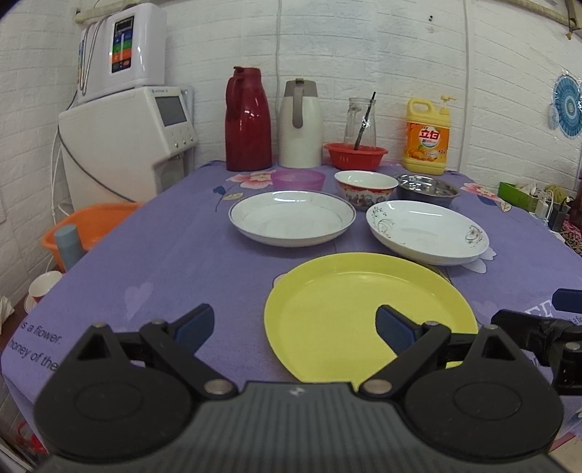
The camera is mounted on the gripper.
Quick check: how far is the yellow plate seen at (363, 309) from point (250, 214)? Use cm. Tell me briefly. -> Somewhere around 22.7 cm.
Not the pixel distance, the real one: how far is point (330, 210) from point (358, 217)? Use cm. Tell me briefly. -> Looks like 4.9 cm.
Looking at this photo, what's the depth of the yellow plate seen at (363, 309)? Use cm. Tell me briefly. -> About 23.4 cm from the camera.
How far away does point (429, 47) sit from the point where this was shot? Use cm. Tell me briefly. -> It's roughly 66.1 cm from the lens.
